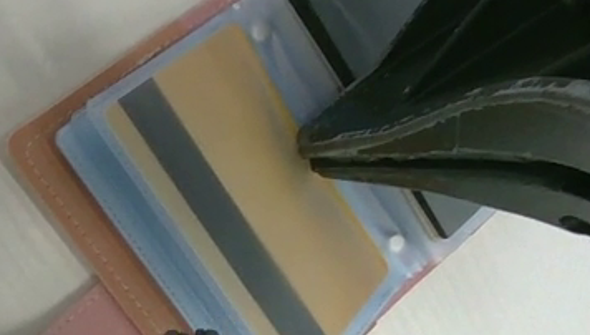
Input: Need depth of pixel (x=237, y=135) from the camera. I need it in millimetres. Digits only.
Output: 190
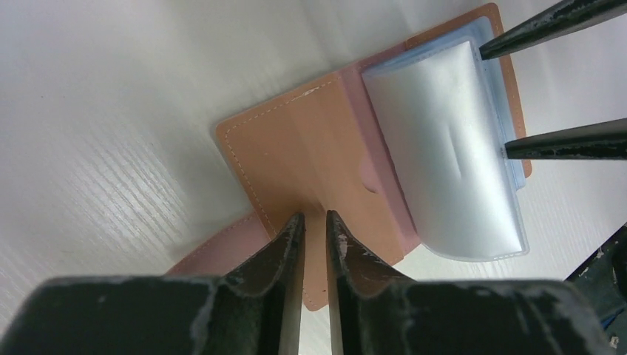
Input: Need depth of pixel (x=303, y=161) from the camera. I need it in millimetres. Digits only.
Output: 149
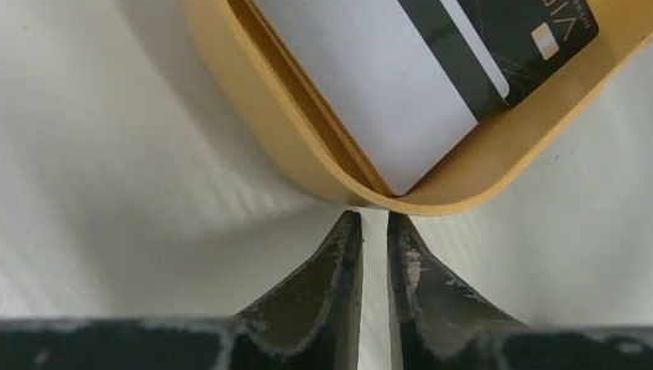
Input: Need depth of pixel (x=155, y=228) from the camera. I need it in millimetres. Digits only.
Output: 142
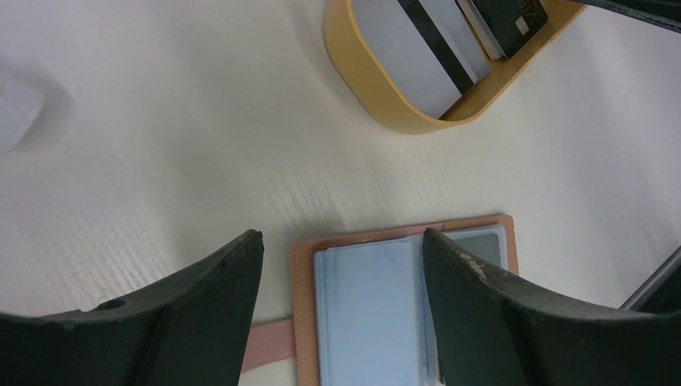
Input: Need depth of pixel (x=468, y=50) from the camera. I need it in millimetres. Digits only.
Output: 220
